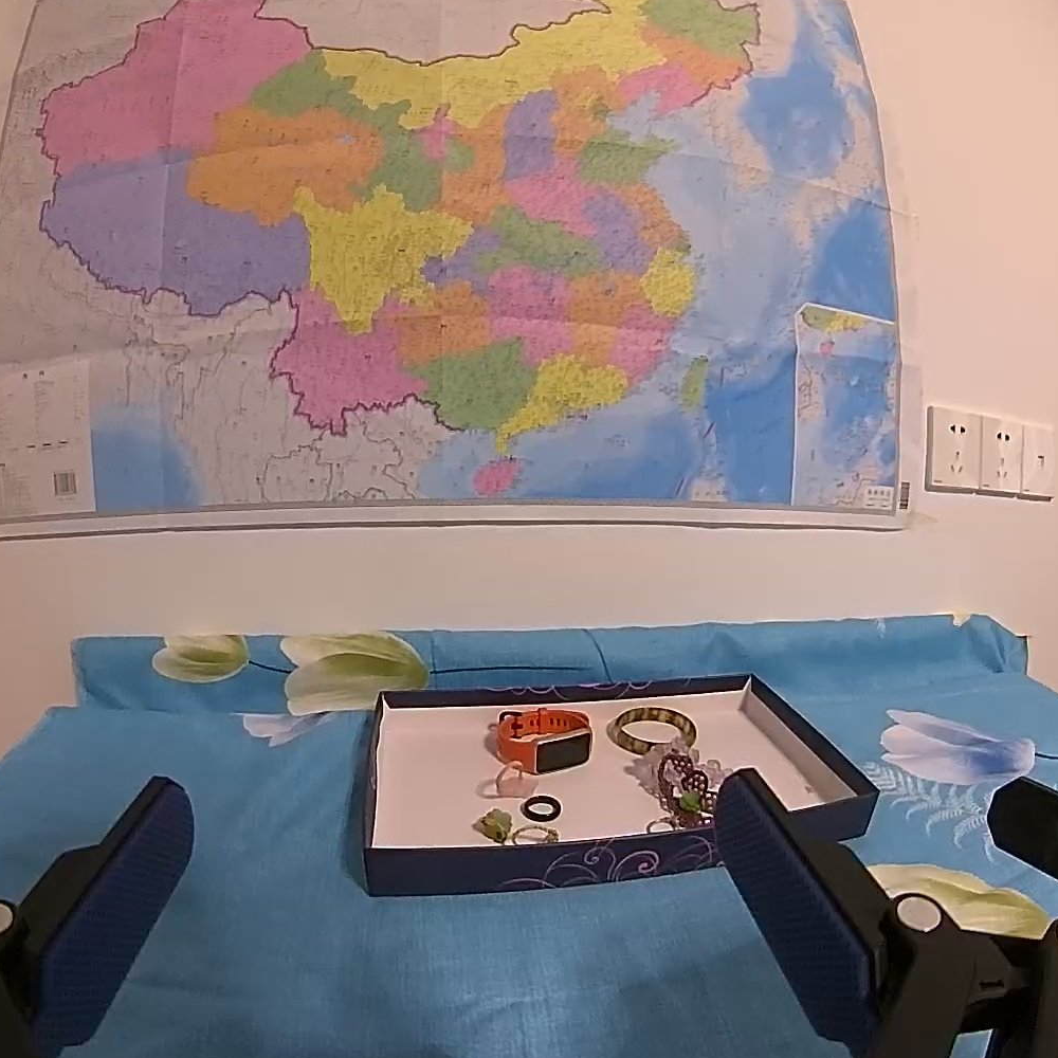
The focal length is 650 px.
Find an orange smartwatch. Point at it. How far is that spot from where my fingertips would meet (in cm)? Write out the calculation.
Where the fingertips would meet: at (450, 765), depth ≈ 13.1 cm
Orange smartwatch: at (547, 742), depth ≈ 40.9 cm
Ahead = object depth - fingertip depth = 40.9 - 13.1 = 27.8 cm
Right of the fingertips ≈ 6.2 cm
Down from the fingertips ≈ 6.0 cm
Straight-line distance = sqrt(ahead^2 + right^2 + down^2) = sqrt(27.8^2 + 6.2^2 + 6.0^2) = 29.1 cm
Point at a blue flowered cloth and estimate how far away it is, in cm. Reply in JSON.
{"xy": [404, 1025], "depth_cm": 22.4}
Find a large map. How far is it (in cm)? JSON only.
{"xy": [436, 242], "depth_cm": 47.4}
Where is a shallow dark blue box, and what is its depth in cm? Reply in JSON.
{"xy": [531, 872], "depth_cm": 30.4}
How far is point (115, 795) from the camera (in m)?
0.372
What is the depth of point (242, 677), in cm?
53.9
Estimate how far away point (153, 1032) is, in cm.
20.4
